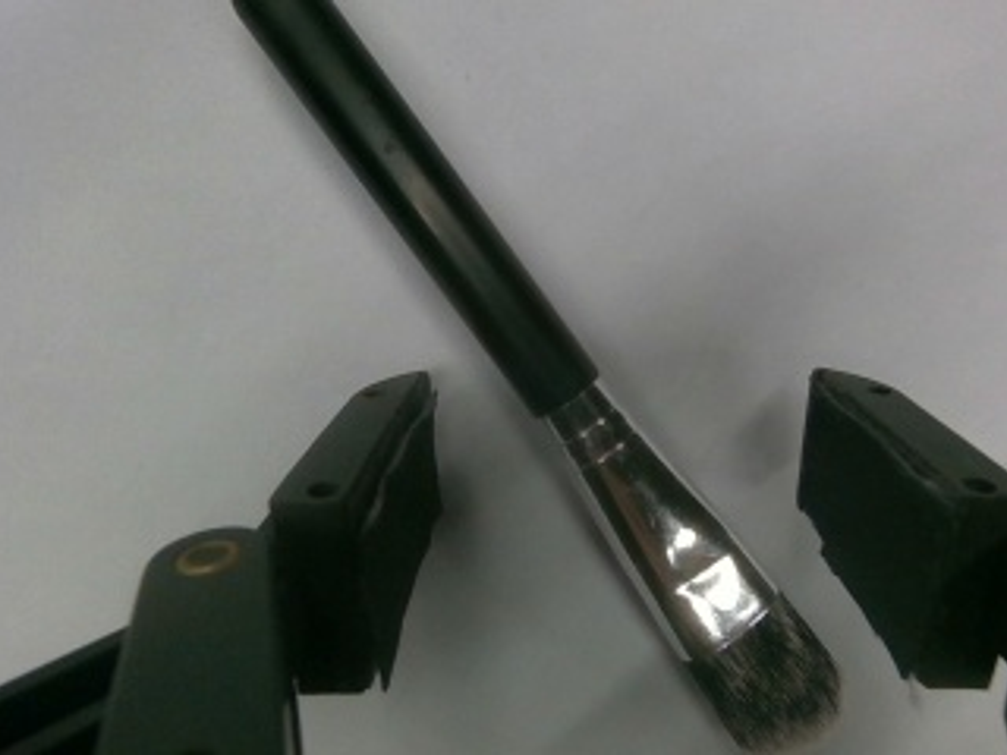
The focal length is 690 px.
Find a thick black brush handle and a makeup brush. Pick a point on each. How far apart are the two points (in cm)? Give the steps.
Thick black brush handle: pixel (319, 55), depth ~ 9.1 cm
Makeup brush: pixel (741, 637), depth ~ 10.4 cm
Difference across the image ~ 10.2 cm
Depth difference = 10.4 - 9.1 = 1.3 cm
Total distance = sqrt(difference across the image**2 + depth difference**2) = sqrt(10.2**2 + 1.3**2) = 10.3 cm
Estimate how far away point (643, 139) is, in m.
0.108
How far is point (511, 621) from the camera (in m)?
0.110
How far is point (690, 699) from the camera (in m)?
0.114
